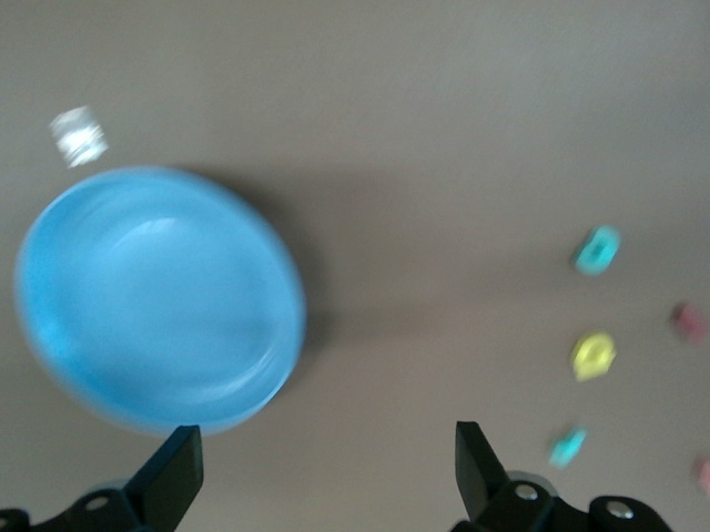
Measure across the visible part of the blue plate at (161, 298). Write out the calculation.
Actual span ≈ 19.5 cm
Edges: (48, 205), (273, 395)
Span in pixels = √((273 - 48)² + (395 - 205)²) = 294 px
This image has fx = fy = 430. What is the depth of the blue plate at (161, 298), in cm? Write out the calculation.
Depth = focal length × actual span / span in pixels = 430 × 19.5 / 294 = 28.5 cm
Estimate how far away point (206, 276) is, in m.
0.307
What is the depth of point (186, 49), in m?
0.268
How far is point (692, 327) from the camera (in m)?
0.313
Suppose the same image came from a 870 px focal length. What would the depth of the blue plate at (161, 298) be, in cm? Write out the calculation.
Depth = focal length × actual span / span in pixels = 870 × 19.5 / 294 = 57.7 cm
